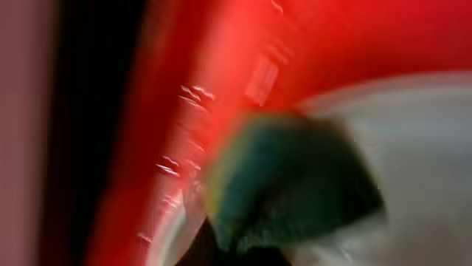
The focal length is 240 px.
Prompt: What's the planar correction from the current tool axis to the plate at [420, 148] (cm)?
Response: 6.8 centimeters right; 2.9 centimeters up

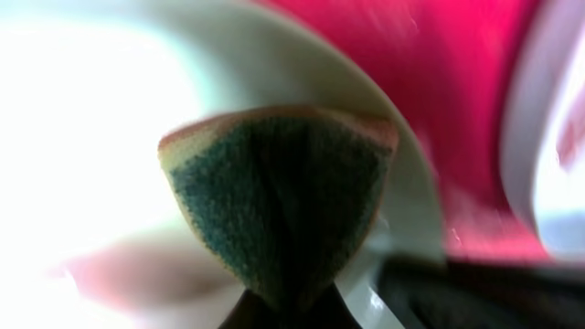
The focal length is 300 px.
Prompt: What's the planar correction from the current tool axis to the plate at [82, 137] (cm)?
Response: 4.7 centimeters left; 4.8 centimeters up

